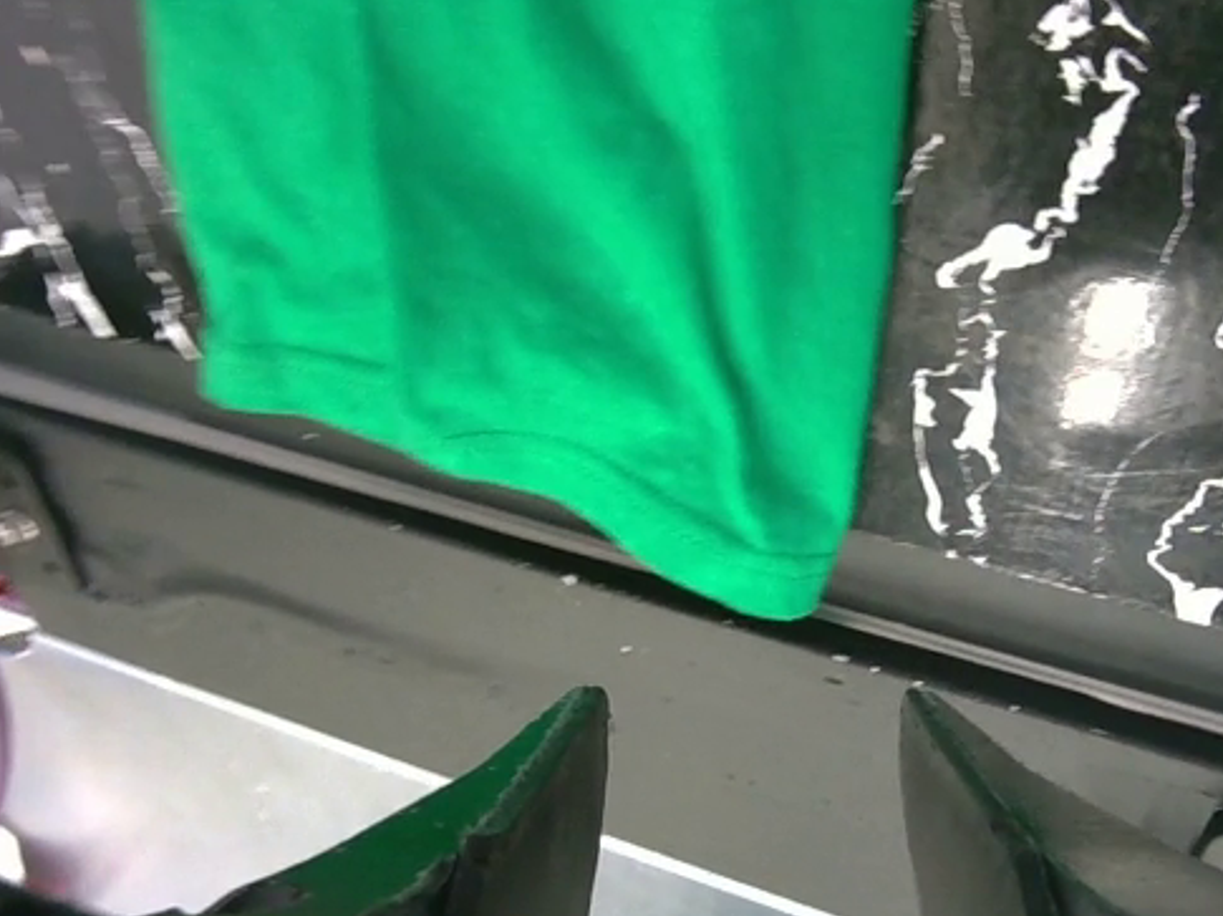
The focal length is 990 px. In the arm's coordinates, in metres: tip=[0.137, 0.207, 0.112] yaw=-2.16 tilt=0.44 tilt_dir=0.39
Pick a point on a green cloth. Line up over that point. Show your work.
Green cloth: pixel (540, 228)
Where the gripper would land: (918, 413)
Offset right in the image ≈ -0.081 m
Offset up in the image ≈ 0.040 m
Image right, in the arm's axes = (cos(yaw), sin(yaw)) = (cos(-2.16), sin(-2.16)) = (-0.556, -0.831)
Image up, in the arm's axes = (-sin(yaw), cos(yaw)) = (0.831, -0.556)
Move = offset right × image right + offset up × image up = -0.081 × (-0.556, -0.831) + 0.040 × (0.831, -0.556) = (0.078, 0.045) m
Goal = tip + move = (0.137, 0.207) + (0.078, 0.045) = (0.215, 0.252) m
Length of the move = √(0.078² + 0.045²) = 0.090 m
Lined up before the move (within 0.02 m)? 0.090 ≥ 0.02, so no
